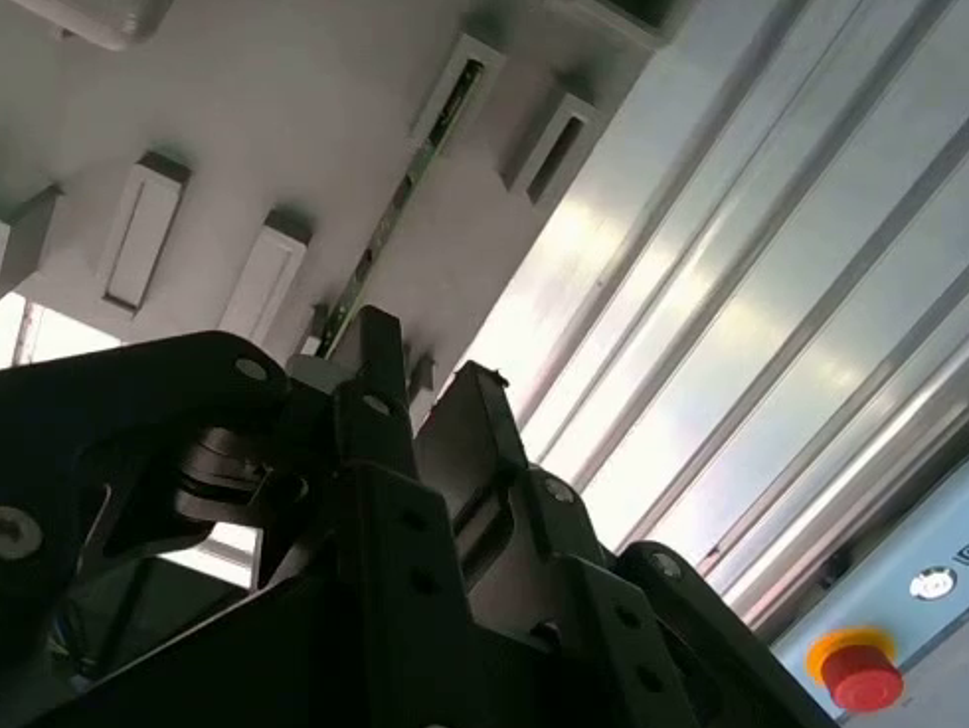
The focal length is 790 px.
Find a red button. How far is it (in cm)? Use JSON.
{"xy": [861, 679], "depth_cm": 32.5}
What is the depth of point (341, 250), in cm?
28.5
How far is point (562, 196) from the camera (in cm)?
27.3
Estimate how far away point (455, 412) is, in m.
0.15
